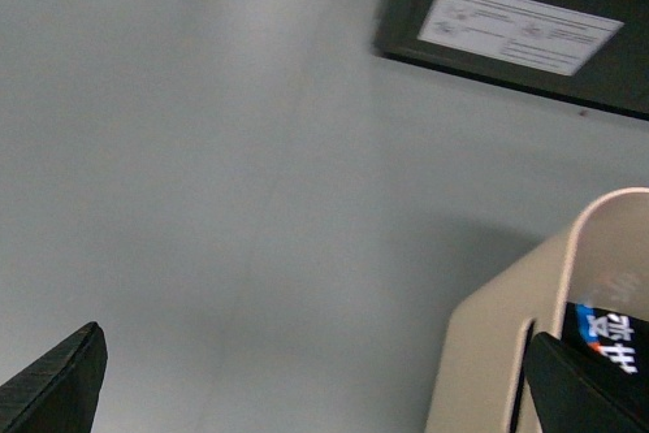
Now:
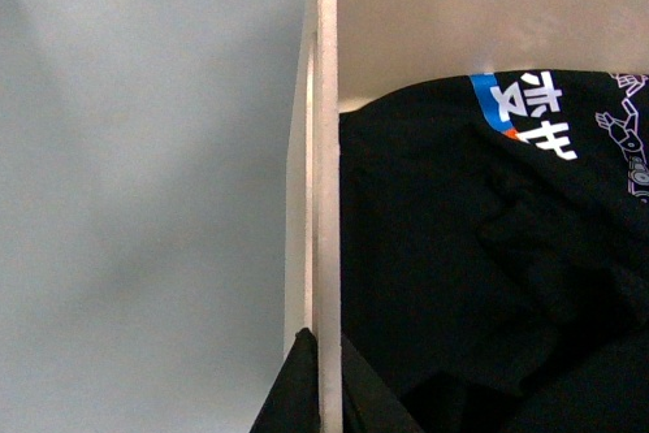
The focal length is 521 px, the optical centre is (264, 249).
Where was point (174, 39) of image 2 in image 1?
[371, 176]
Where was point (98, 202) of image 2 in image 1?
[295, 271]
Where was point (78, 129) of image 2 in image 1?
[293, 218]
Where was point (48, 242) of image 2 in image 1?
[255, 288]
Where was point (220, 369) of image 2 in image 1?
[355, 412]
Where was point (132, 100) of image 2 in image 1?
[333, 209]
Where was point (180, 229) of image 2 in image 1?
[348, 306]
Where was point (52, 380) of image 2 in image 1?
[236, 384]
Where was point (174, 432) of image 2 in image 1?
out of view
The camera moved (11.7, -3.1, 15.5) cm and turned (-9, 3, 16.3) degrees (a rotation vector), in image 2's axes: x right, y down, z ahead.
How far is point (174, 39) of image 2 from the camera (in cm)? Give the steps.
Match in image 1: (371, 176)
Lens distortion: small
With the camera's turn undone = (371, 176) rotated by (9, -3, -16.3) degrees = (310, 67)
Shift in x = 310 - 174 = 136 px
Pixels from centre = 310 - 264 = 46 px
Depth = (focal length * move right - pixels from centre * move ahead) / shift = (521 * 11.7 - 46 * 15.5) / 136 = (6095.7 - 713) / 136 = 5382.7 / 136 = 39.6 cm
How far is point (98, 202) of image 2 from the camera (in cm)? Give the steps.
Match in image 1: (295, 271)
Lens distortion: small
With the camera's turn undone = (295, 271) rotated by (9, -3, -16.3) degrees = (261, 184)
Shift in x = 261 - 98 = 163 px
Pixels from centre = 261 - 264 = -3 px
Depth = (focal length * move right - pixels from centre * move ahead) / shift = (521 * 11.7 - (-3) * 15.5) / 163 = (6095.7 - (-46.5)) / 163 = 6142.2 / 163 = 37.7 cm
